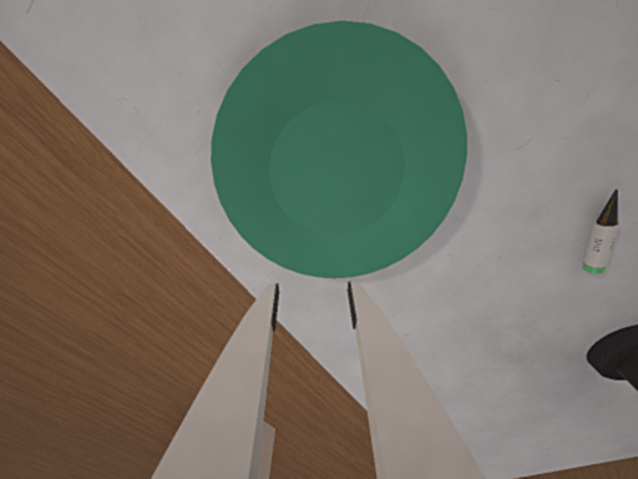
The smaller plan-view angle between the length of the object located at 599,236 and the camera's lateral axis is 73°.
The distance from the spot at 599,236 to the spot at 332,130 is 26.6 centimeters.
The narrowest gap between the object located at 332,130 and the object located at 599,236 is 13.8 centimeters.
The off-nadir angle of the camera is 31°.
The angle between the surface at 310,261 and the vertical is 73°.
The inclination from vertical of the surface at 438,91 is 73°.
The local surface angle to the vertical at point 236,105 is 73°.
